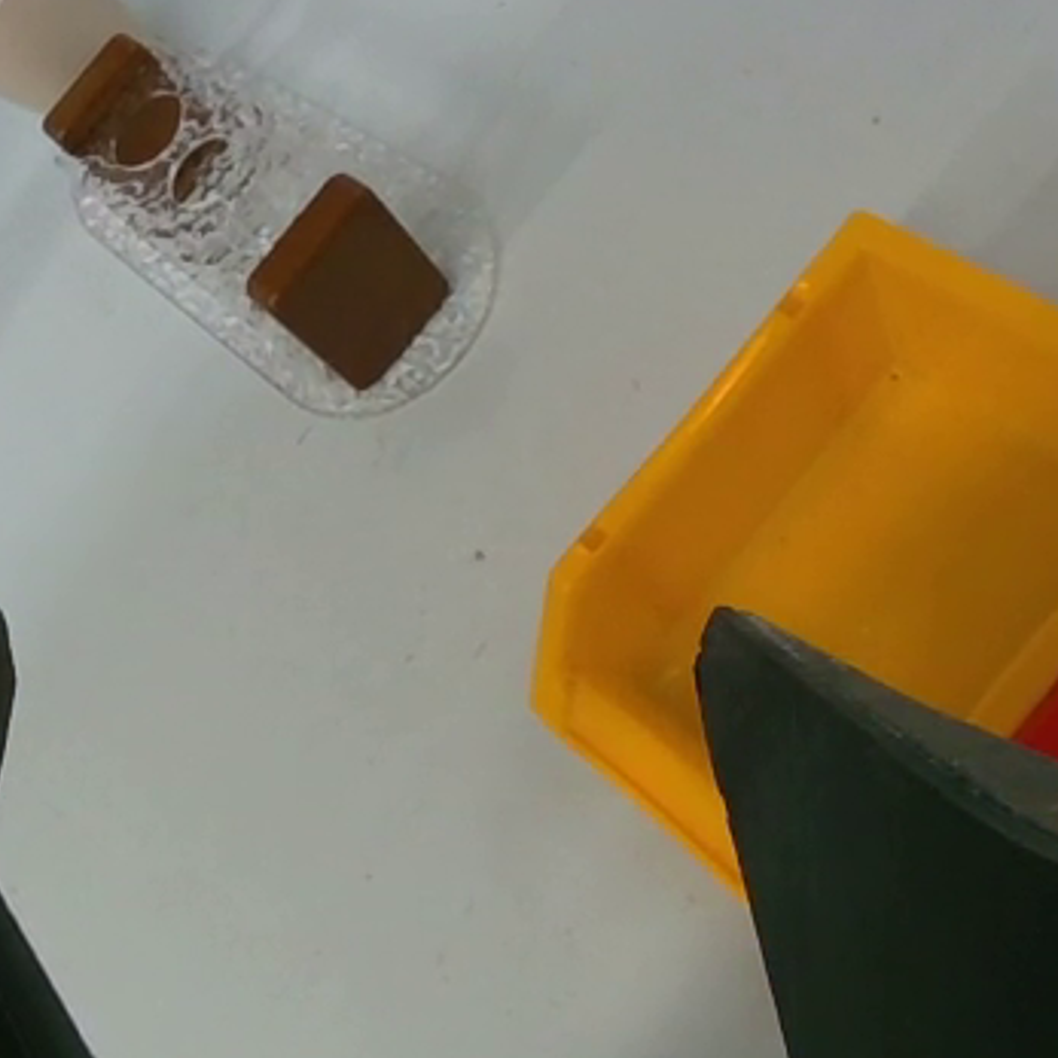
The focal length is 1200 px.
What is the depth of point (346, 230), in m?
0.443
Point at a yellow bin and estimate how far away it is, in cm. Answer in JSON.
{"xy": [934, 477], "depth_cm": 38.3}
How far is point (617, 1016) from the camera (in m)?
0.375
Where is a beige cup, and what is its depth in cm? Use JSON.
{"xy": [25, 44], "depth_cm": 55.1}
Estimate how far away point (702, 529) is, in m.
0.376
